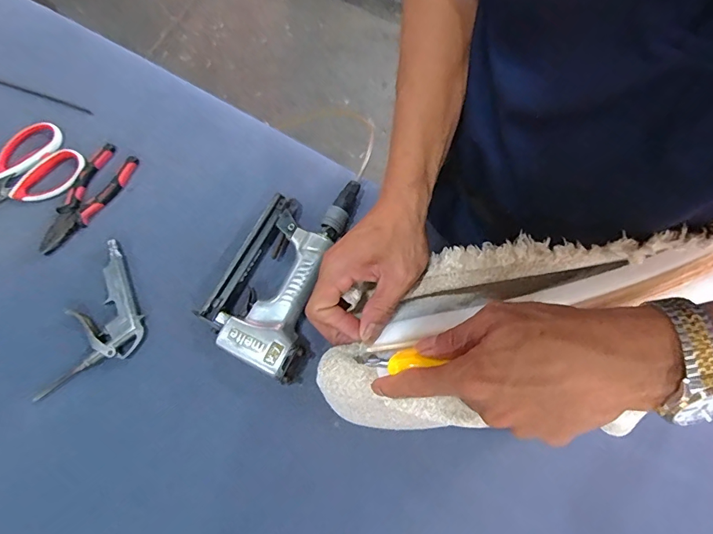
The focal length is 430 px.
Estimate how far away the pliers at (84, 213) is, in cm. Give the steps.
Edge pixels: (131, 156), (44, 255)
Actual size across the line of sight: about 16.5 cm
Size in pixels = sqrt((131 - 44)^2 + (255 - 156)^2) = 132 px
Distance = focal length * actual size / size in pixels = 430 * 16.5 / 132 = 53.8 cm
